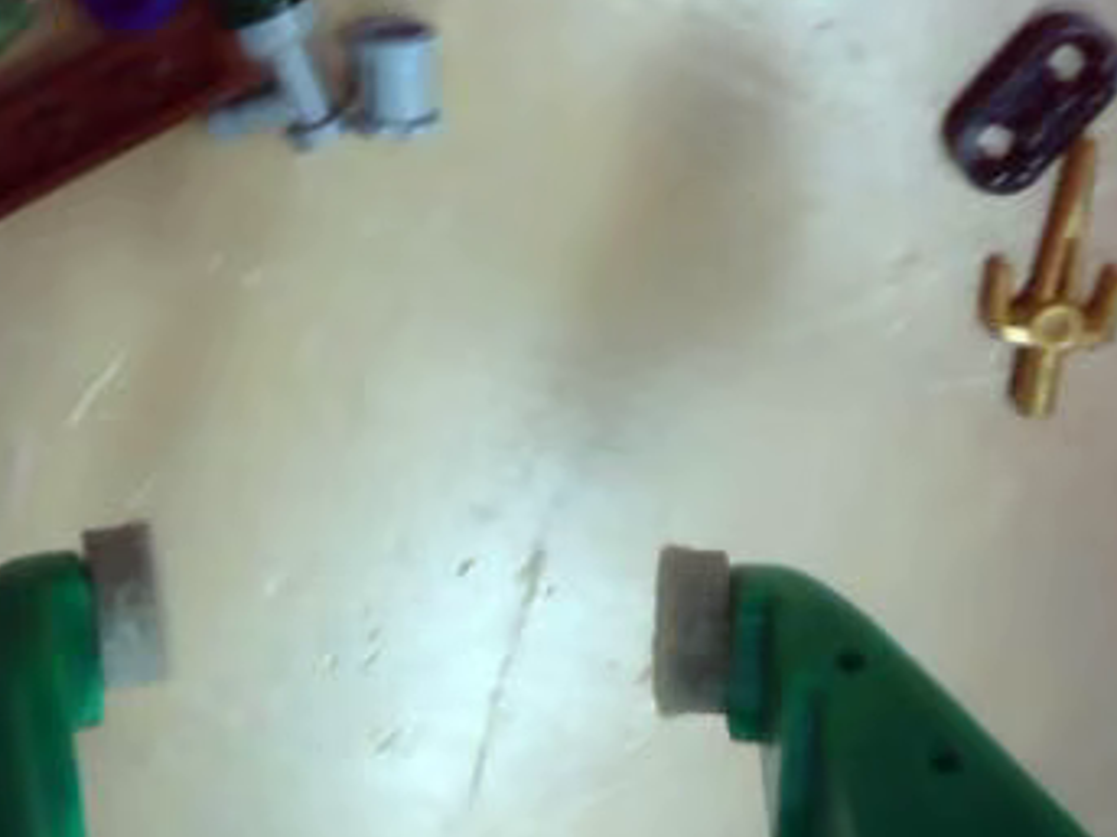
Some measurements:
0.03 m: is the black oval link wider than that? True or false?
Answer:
False
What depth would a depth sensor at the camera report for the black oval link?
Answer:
0.155 m
